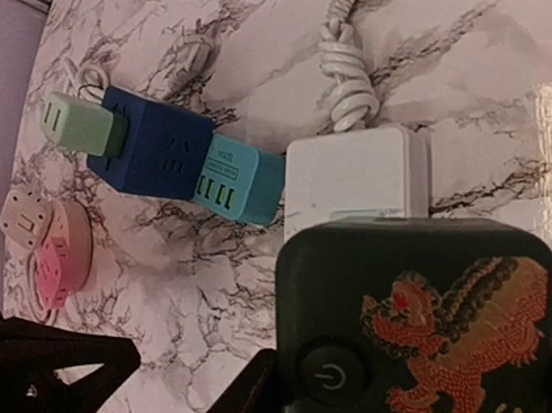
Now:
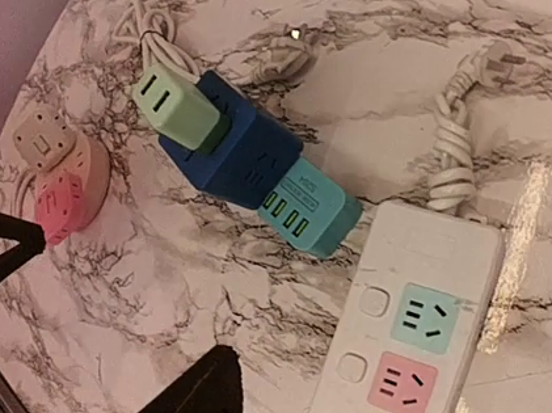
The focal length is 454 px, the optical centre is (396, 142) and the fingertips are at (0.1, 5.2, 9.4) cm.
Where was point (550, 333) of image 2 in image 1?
[505, 221]
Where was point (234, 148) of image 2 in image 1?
[136, 142]
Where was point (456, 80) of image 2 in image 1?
[334, 6]
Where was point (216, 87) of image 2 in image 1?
[116, 97]
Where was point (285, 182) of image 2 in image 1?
[208, 163]
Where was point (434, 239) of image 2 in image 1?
[344, 160]
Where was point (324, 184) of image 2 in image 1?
[239, 149]
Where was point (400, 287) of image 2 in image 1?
[325, 220]
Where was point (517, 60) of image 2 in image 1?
out of view
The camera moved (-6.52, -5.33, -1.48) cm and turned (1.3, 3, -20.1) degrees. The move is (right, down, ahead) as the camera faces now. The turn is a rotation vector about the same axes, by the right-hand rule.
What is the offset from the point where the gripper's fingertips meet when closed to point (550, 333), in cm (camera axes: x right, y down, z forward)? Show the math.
In image 1: (505, 221)
Lens distortion: too large to triangulate
Depth ≈ 24.5 cm
Right of the camera ≈ 9.2 cm
Down from the camera ≈ 11.5 cm
Offset = (right, down, depth) - fingertips = (9.2, 11.5, 24.5) - (0.1, 5.2, 9.4) = (9.1, 6.3, 15.1) cm
Between the fingers? no
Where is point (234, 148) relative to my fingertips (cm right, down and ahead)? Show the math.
In image 1: (136, 142)
Lens distortion: too large to triangulate
Depth ≈ 24.4 cm
Right of the camera ≈ -9.2 cm
Down from the camera ≈ 0.4 cm
Offset = (right, down, depth) - fingertips = (-9.2, 0.4, 24.4) - (0.1, 5.2, 9.4) = (-9.3, -4.8, 15.0) cm
Between the fingers? no
